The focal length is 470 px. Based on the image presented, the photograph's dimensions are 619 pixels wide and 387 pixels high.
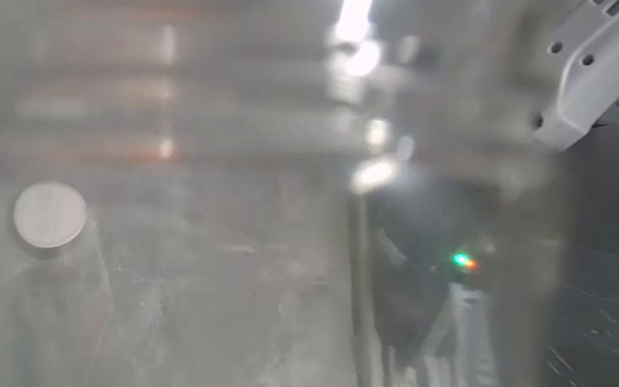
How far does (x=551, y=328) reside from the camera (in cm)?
47.3

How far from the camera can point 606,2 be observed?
321mm

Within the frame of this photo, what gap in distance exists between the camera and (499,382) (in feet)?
1.316

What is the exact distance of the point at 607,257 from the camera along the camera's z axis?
562mm

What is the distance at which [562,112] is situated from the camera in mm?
330

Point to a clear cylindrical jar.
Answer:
(235, 182)

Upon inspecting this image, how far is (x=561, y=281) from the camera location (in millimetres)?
517

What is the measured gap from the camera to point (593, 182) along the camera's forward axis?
0.644m
